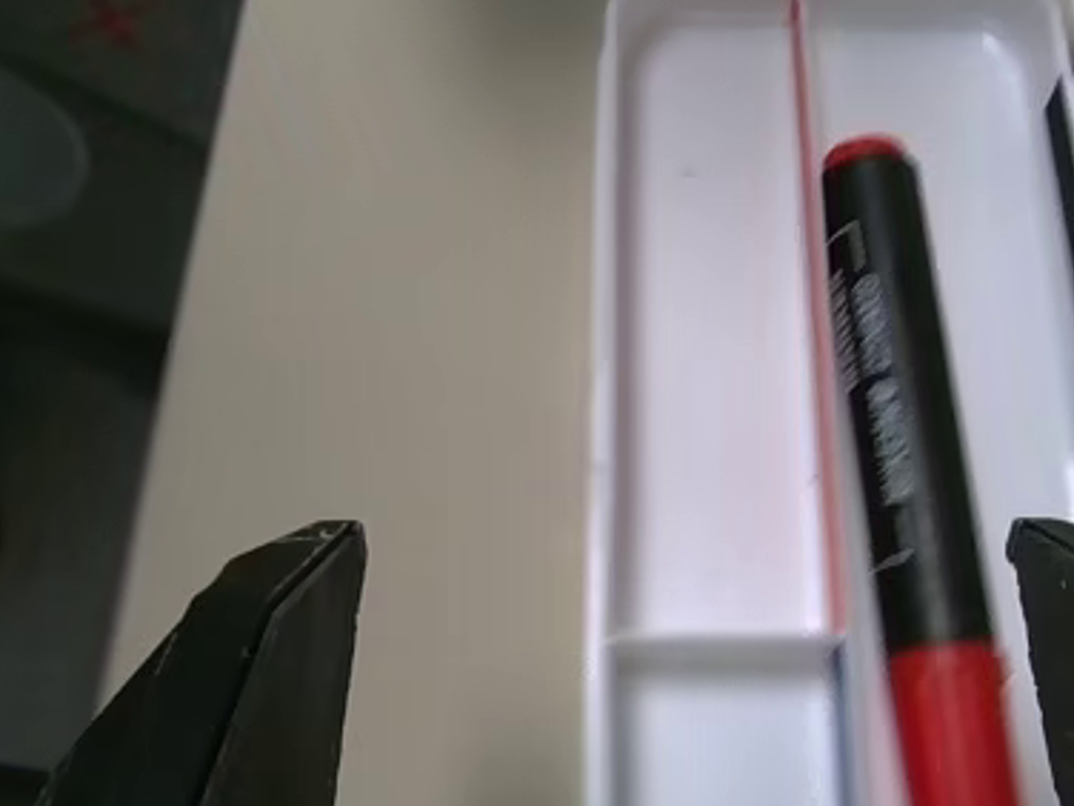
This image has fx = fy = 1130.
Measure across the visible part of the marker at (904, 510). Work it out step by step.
True span ≈ 1.5 cm
Endpoints: (867, 516), (969, 500)
Span in pixels = √((969 - 867)² + (516 - 500)²) = 103 px
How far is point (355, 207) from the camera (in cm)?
21.1
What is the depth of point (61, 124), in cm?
37.1
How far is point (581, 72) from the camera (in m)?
0.223
